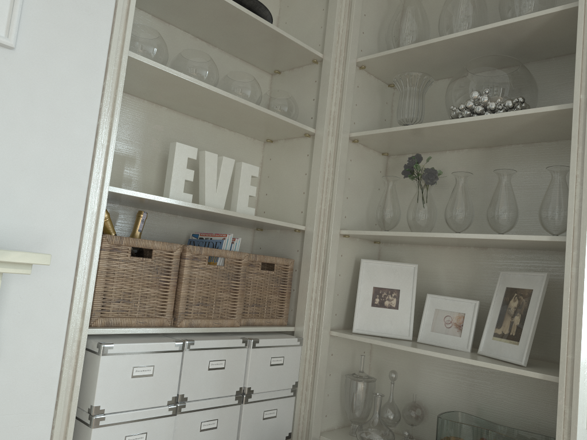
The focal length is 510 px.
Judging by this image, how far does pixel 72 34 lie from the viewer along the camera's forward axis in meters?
1.34

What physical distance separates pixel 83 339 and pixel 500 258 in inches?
58.6

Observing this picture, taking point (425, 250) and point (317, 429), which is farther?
point (425, 250)

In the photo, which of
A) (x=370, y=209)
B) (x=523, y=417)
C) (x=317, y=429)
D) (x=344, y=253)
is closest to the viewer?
(x=523, y=417)

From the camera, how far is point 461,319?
6.18 feet

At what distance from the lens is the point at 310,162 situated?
2143 mm

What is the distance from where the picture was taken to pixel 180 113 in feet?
6.66

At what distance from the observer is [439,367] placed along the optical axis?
2054mm

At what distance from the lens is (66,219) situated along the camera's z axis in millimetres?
1332

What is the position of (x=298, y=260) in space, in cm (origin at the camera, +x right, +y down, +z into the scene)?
(2, 17, 210)

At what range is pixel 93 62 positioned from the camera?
4.53 ft

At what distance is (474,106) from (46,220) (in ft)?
4.64

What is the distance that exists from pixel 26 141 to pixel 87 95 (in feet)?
0.69

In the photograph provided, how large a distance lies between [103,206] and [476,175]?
144cm

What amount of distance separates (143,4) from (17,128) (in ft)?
2.75

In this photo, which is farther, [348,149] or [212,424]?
[348,149]

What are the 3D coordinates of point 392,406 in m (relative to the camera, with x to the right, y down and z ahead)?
(0.40, 0.75, 2.05)

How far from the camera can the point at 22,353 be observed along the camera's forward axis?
4.12ft

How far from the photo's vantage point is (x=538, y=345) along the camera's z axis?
1.82m

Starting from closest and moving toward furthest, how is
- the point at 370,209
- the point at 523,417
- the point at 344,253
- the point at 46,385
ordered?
the point at 46,385 → the point at 523,417 → the point at 344,253 → the point at 370,209

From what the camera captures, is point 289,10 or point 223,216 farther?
point 289,10

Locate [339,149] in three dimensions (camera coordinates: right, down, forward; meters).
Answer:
(0.19, -0.29, 2.08)

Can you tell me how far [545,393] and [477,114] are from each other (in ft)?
3.30
